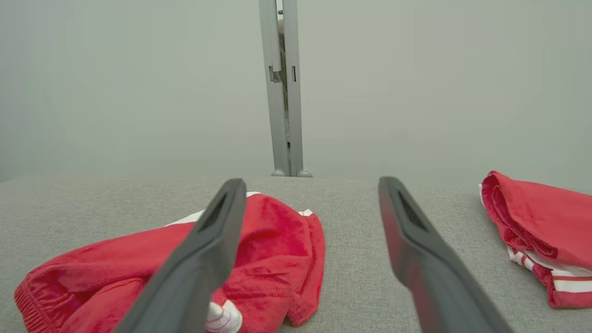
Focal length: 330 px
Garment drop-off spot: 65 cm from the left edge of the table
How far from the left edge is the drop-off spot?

65 cm

Check whether the spot at x=301, y=270 lies at a greater depth than the spot at x=518, y=11. True or false?

false

If you measured from the camera, how much farther would the spot at x=407, y=123 be than the spot at x=363, y=257? Round it. Write numbers in words.

forty-four centimetres

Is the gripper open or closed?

Open

So how far away from us is the garment @ x=111, y=272 in this picture? Round it. Write numbers in words.

twenty-seven centimetres

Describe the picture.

A gripper's two dark fingers reach over a grey textured surface with a crumpled red and white garment on the left and a folded red and white cloth on the right.

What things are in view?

Two red and white cloth items, a grey textured surface, two dark gripper fingers, a pale wall or panel and a metal upright.

